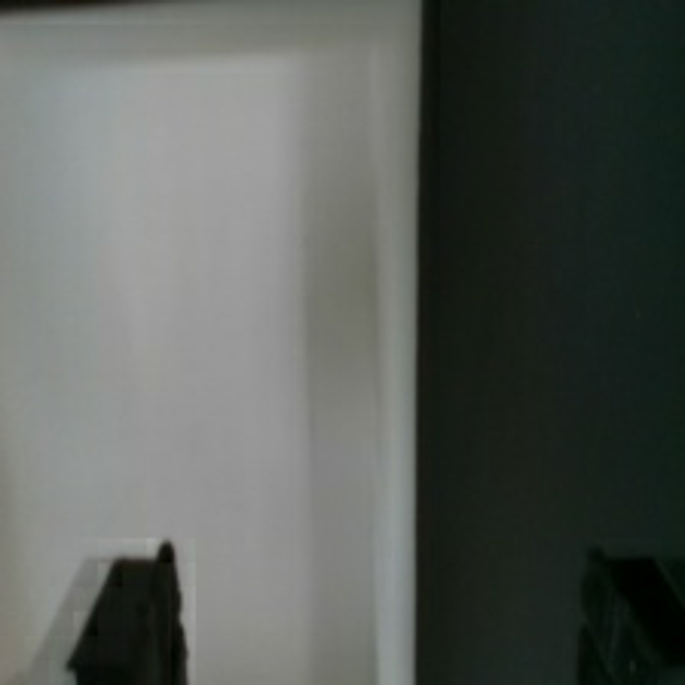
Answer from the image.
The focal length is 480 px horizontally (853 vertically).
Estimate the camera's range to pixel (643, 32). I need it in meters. 0.184 m
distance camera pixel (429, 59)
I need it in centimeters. 18.0 cm
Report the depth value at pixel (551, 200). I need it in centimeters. 19.3 cm
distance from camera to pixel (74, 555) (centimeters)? 20.5 cm
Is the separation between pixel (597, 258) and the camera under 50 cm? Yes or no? Yes
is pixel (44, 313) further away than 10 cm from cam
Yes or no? Yes
